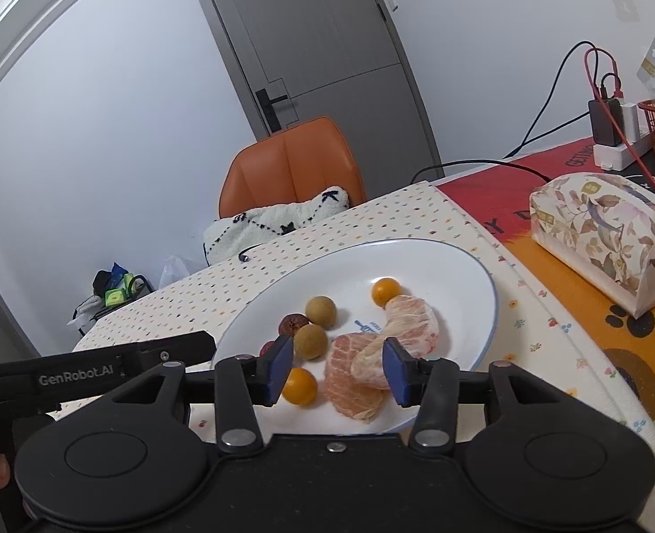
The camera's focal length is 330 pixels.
Tell which is farther away: the plate at (451,260) or pixel (610,239). Answer in a sentence.
Seen from the camera, of the plate at (451,260) and pixel (610,239) the further one is the plate at (451,260).
Tell which is farther away: pixel (246,28) or pixel (597,193). Answer in a sentence.
Seen from the camera, of pixel (246,28) and pixel (597,193) the further one is pixel (246,28).
Tell which is farther away: pixel (552,40) or pixel (250,62). Answer in a sentence.
Seen from the camera, of pixel (552,40) and pixel (250,62) the further one is pixel (250,62).
Tell which is farther away: pixel (385,122) or pixel (581,71). Answer in a sentence.
Seen from the camera, of pixel (385,122) and pixel (581,71) the further one is pixel (385,122).
What distance is there between the plate at (451,260) and pixel (246,28)? Answer in a sentence.
From the plate at (451,260) to pixel (246,28) it is 173.2 cm.
Work out how far pixel (552,40) is from pixel (385,122). Answer in a sentence.
The real-world distance between pixel (552,40) and pixel (385,122) is approximately 115.5 cm.
